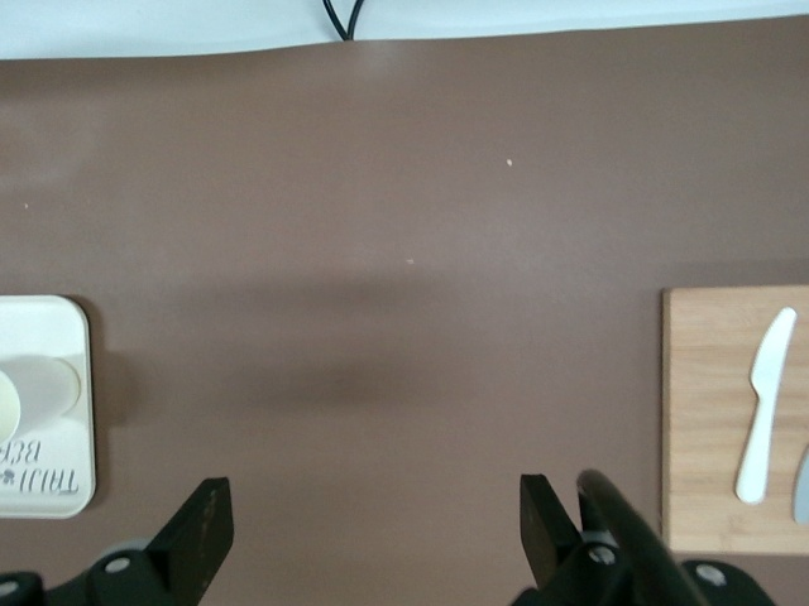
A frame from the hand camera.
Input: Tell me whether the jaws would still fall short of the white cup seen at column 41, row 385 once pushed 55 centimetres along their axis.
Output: No
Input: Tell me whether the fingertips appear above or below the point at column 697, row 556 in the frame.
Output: In the frame, the fingertips are above the point at column 697, row 556.
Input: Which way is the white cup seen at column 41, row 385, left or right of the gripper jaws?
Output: Left, I think.
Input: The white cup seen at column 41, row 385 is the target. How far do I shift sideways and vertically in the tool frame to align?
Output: You'd move 31.4 centimetres to the left and 4.3 centimetres down.
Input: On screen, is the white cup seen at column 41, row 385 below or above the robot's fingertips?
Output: In the image, the white cup seen at column 41, row 385 is above the robot's fingertips.
